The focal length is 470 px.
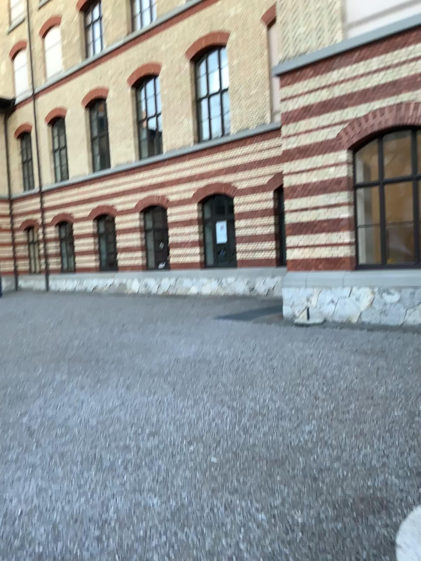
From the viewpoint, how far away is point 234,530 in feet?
8.48

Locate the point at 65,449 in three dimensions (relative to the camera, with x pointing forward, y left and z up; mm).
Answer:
(3764, 1161, -1413)

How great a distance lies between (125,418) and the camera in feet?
14.3

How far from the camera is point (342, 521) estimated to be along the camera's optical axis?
259cm

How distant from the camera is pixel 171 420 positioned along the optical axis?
426 centimetres

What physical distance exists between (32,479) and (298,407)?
2355 millimetres

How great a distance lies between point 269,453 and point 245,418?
0.74m

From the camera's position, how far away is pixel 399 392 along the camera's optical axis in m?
4.52

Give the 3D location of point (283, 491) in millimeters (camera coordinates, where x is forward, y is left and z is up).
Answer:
(2955, -465, -1373)

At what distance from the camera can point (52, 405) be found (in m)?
4.80

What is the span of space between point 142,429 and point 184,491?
114cm

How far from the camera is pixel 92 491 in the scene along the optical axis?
309 cm

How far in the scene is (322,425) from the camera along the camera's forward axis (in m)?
3.94

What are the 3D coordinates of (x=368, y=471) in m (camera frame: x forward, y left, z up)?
(3.13, -1.07, -1.32)

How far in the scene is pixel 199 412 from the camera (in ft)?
14.6
